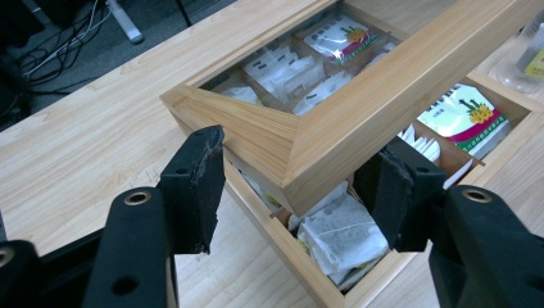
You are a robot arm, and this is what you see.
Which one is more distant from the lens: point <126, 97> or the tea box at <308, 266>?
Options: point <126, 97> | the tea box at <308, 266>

point <126, 97>

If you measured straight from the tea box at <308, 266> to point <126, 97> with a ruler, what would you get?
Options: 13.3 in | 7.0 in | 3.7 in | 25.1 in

13.3 in

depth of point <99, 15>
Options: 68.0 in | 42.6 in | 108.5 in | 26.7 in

68.0 in

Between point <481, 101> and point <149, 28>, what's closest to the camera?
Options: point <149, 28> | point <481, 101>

point <481, 101>

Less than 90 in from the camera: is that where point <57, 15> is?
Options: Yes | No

Yes

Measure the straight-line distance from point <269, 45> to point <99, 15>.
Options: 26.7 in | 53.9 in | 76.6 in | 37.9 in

76.6 in

